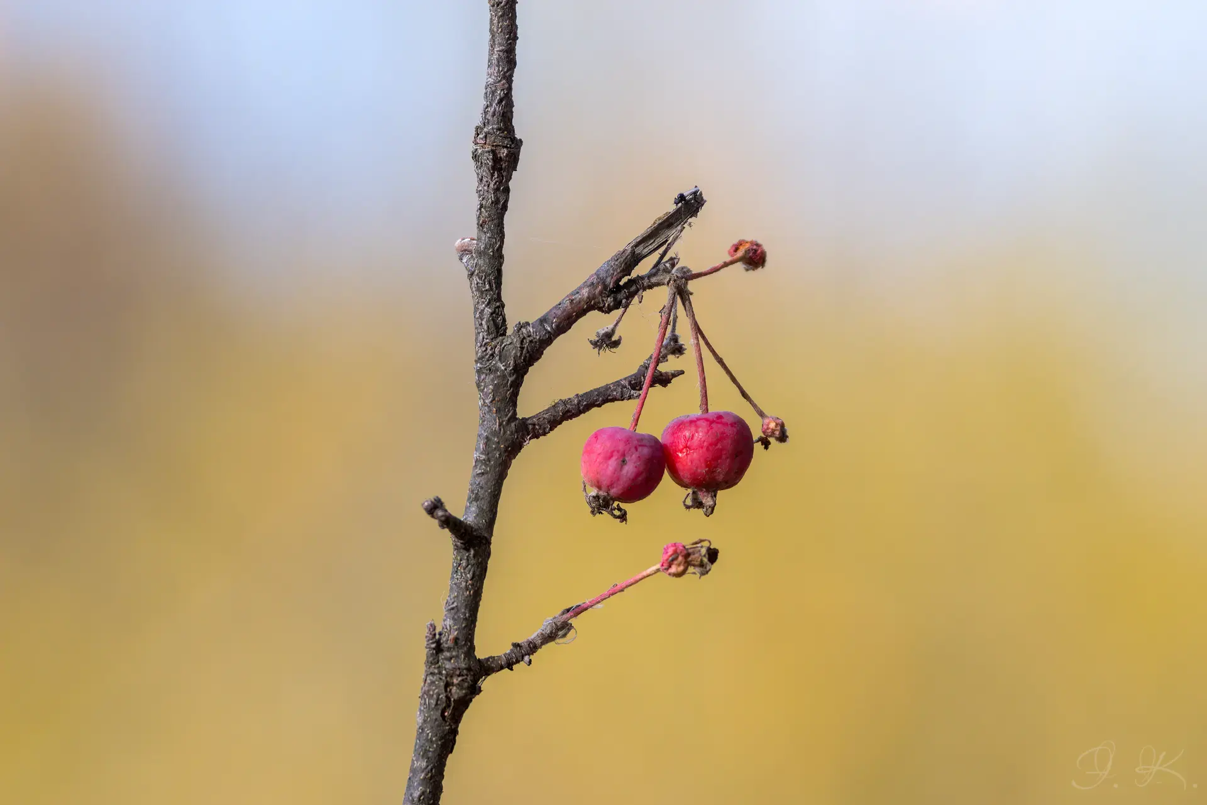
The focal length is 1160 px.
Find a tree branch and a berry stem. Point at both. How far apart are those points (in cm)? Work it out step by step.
Tree branch: at (611, 279), depth ≈ 13.9 cm
Berry stem: at (654, 357), depth ≈ 13.5 cm
Gap in the image plane ≈ 1.1 cm
Depth gap = 13.9 − 13.5 = 0.4 cm
Straight-line distance = √(gap in the image plane² + depth gap²) = √(1.1² + 0.4²) = 1.2 cm
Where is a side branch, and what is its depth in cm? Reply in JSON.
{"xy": [560, 622], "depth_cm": 13.3}
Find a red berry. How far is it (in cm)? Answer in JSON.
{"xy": [708, 450], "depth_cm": 13.1}
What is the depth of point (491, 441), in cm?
13.9
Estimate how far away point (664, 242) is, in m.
0.139
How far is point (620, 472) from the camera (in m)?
0.128
